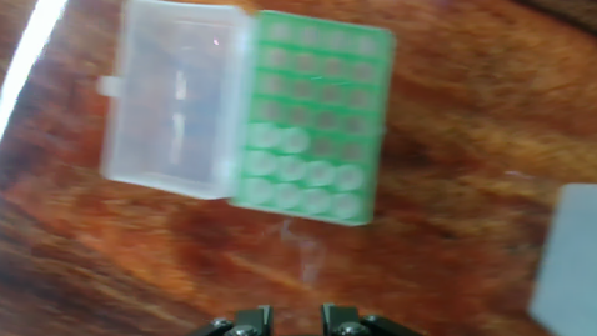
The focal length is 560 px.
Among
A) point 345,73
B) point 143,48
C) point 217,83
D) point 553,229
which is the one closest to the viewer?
point 345,73

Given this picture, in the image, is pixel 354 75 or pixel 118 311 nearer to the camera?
pixel 354 75

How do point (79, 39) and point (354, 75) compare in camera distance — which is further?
point (79, 39)

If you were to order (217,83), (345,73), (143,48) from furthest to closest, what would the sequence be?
(217,83), (143,48), (345,73)

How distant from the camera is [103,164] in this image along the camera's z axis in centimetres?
48.8

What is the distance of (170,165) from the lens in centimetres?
44.0

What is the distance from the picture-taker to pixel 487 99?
483 millimetres

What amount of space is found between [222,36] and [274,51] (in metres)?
0.061

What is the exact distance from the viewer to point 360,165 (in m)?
0.348

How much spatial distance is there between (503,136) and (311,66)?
22.1 cm

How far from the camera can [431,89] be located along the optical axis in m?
0.483

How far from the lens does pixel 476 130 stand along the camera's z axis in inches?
19.05

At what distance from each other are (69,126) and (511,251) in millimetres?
395

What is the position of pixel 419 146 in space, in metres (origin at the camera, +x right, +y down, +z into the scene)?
(0.104, -0.018, 0.485)

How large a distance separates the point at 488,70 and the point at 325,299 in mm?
242

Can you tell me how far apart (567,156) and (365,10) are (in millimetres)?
215

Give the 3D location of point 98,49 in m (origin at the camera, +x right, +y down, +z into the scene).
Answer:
(-0.171, -0.101, 0.484)

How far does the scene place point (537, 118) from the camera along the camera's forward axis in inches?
19.02

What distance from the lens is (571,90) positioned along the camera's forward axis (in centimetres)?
48.2

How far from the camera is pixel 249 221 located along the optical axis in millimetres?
489

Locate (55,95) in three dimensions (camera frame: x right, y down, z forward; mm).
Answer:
(-207, -62, 486)

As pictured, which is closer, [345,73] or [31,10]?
[345,73]

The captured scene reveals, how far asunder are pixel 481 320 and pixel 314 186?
9.53 inches
